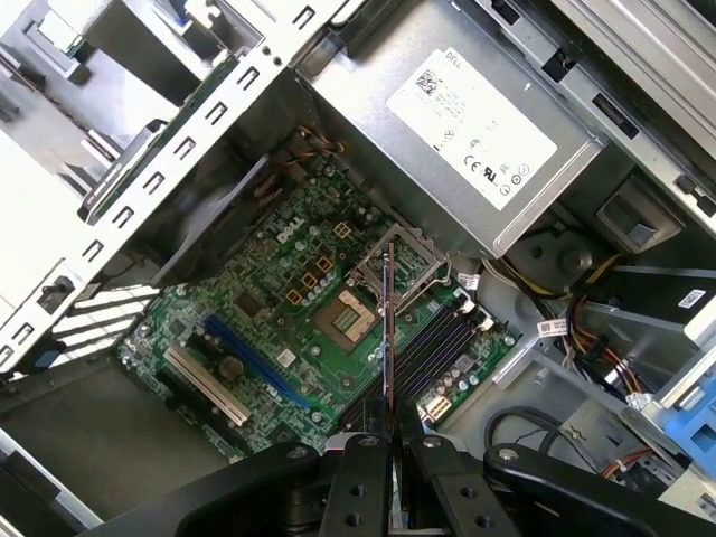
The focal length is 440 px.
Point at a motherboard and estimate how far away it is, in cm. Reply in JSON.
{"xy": [264, 351], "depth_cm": 37.1}
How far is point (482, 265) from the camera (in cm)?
36.5
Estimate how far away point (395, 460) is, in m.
0.13
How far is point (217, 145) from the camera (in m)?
0.22
